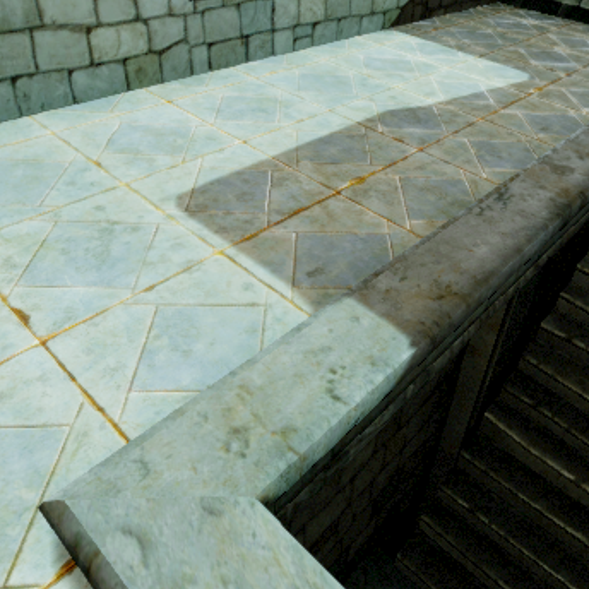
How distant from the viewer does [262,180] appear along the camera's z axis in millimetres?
4052

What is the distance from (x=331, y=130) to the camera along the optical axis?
4731 mm

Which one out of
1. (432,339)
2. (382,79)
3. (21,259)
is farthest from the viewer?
(382,79)

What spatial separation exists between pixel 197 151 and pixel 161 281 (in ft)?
5.19

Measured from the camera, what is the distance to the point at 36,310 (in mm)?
3006

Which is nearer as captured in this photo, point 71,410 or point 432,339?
point 71,410

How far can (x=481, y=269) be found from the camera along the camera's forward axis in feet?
10.4

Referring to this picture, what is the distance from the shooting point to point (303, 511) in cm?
379

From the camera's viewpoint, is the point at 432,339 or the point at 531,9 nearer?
the point at 432,339

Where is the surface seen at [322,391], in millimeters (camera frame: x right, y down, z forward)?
(139, 419, 2523)

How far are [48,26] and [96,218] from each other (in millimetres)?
1991

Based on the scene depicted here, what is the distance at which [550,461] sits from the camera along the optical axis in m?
5.27

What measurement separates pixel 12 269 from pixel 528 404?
187 inches

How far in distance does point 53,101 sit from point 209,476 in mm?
3902

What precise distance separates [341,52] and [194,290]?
456 cm

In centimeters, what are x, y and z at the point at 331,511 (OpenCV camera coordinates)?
(30, 156, 423)

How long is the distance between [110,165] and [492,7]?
7.71 meters

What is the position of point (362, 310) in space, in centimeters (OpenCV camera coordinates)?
(37, 7, 291)

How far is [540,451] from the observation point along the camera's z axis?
5.34 metres

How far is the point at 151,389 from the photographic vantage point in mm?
2639

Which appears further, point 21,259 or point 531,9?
point 531,9

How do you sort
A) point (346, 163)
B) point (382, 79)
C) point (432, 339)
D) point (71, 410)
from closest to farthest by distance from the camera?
point (71, 410)
point (432, 339)
point (346, 163)
point (382, 79)

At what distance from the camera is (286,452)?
2302 millimetres
